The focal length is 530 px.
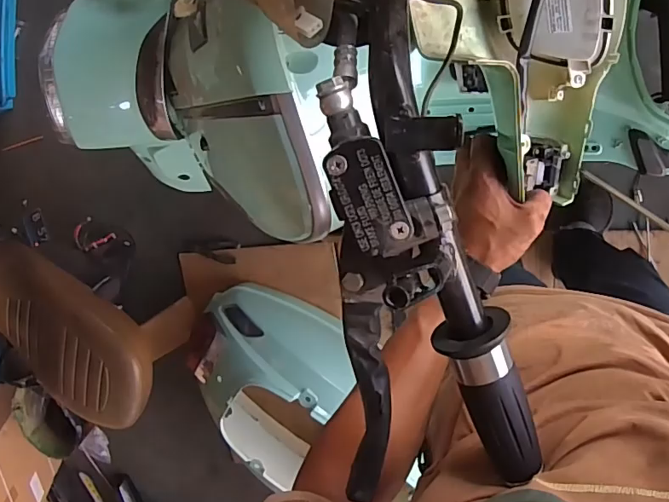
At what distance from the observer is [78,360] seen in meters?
1.092

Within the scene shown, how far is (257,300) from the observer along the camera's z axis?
1379mm

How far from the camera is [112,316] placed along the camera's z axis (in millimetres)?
1092

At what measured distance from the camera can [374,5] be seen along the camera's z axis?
0.279m

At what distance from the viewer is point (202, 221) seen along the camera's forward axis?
149.1cm

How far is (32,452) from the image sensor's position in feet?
5.324

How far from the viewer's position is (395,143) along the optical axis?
0.804 ft

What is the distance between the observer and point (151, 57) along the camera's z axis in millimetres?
500

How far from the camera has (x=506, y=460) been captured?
291 millimetres

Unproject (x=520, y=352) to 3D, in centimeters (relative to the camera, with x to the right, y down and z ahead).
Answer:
(15.8, 8.7, 42.5)

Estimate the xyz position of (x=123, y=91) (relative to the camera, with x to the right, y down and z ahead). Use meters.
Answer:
(-0.241, -0.174, 0.528)

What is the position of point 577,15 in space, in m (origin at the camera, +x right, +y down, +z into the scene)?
(0.190, -0.205, 0.378)
